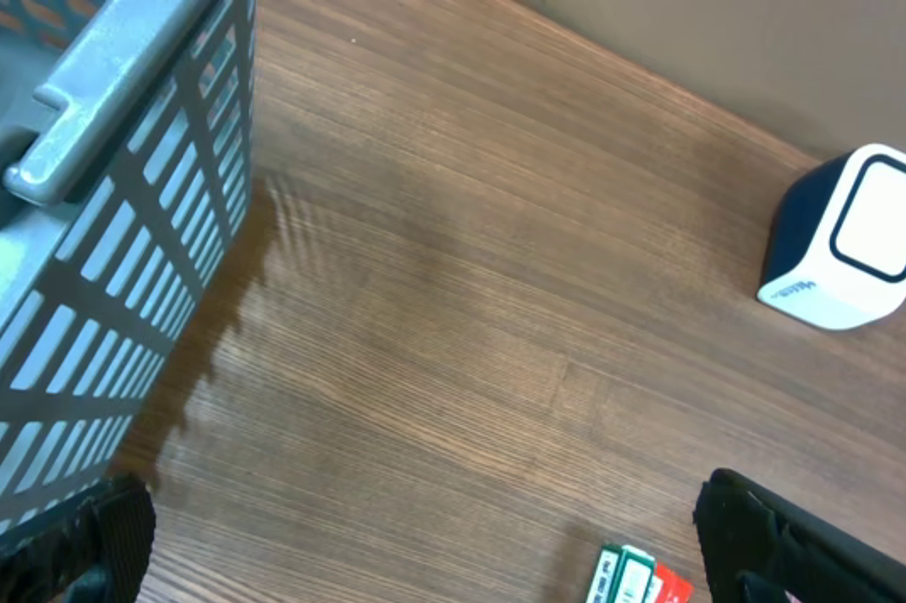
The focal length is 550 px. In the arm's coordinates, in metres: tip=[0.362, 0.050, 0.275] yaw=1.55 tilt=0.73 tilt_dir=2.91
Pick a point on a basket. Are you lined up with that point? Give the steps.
Basket: at (87, 254)
Going straight down, the gripper lands at: (347, 461)
Gap right in the picture ≈ -0.082 m
Gap up in the picture ≈ 0.058 m
Picture right, in the arm's axes = (cos(yaw), sin(yaw)) = (cos(1.55), sin(1.55)) = (0.021, 1.000)
Picture up, in the arm's axes = (-sin(yaw), cos(yaw)) = (-1.000, 0.021)
Move = gap right × picture right + gap up × picture up = -0.082 × (0.021, 1.000) + 0.058 × (-1.000, 0.021) = (-0.060, -0.081) m
New position = tip + move = (0.362, 0.050) + (-0.060, -0.081) = (0.302, -0.031) m
Length of the move = √((-0.060)² + (-0.081)²) = 0.101 m
Lined up (within 0.02 m)? 0.101 ≥ 0.02, so no
